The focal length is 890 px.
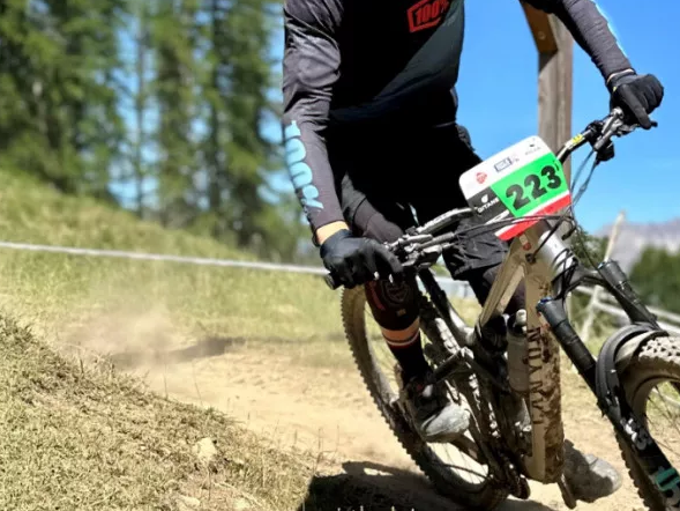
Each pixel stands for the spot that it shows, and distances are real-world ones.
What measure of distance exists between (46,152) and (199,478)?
77.9 ft

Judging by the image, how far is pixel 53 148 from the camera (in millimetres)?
27434

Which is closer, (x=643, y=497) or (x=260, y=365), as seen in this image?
(x=643, y=497)

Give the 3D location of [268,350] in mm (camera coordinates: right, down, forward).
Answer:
(-560, 763, 7206)

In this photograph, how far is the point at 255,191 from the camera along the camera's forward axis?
30.0 m

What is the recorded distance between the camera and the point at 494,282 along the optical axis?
3073mm

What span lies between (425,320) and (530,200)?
48.8 inches

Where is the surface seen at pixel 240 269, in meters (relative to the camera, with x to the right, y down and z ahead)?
(-1.28, 0.19, 11.92)

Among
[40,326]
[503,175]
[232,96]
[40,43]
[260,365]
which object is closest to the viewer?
[503,175]

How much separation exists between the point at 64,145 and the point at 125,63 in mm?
3299

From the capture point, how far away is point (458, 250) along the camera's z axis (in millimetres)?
3298

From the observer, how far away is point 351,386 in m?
6.37

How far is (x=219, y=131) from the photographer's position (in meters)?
30.3

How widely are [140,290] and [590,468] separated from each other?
248 inches

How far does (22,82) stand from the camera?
85.0 feet

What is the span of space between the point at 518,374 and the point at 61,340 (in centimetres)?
318

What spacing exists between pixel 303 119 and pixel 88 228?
1245 centimetres

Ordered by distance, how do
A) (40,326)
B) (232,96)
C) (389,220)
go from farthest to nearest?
(232,96), (40,326), (389,220)

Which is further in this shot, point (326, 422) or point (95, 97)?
point (95, 97)

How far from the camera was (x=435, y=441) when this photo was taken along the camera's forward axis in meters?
3.58

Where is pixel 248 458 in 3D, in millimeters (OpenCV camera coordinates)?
(-402, 909, 4038)

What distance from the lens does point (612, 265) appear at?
2.68 meters

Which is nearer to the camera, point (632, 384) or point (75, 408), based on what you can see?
point (632, 384)
